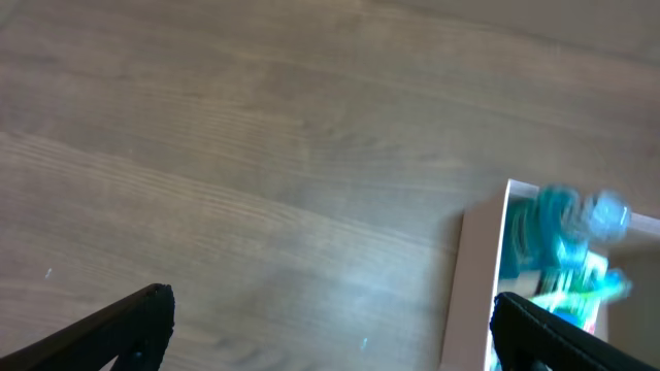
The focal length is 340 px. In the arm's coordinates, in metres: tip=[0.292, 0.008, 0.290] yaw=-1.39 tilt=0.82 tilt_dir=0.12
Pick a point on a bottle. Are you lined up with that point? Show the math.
Bottle: pixel (553, 223)
Where the gripper would land if lowered straight down: (311, 309)
Offset right in the image ≈ 0.199 m
Offset up in the image ≈ 0.068 m
Image right, in the arm's axes = (cos(yaw), sin(yaw)) = (cos(-1.39), sin(-1.39)) = (0.180, -0.984)
Image up, in the arm's axes = (-sin(yaw), cos(yaw)) = (0.984, 0.180)
Move = offset right * image right + offset up * image up = 0.199 * (0.180, -0.984) + 0.068 * (0.984, 0.180) = (0.103, -0.184) m
Goal = tip + move = (0.292, 0.008) + (0.103, -0.184) = (0.395, -0.176) m
Distance to move = sqrt(0.103^2 + (-0.184)^2) = 0.211 m
Lined up (within 0.02 m)? 0.211 >= 0.02, so no
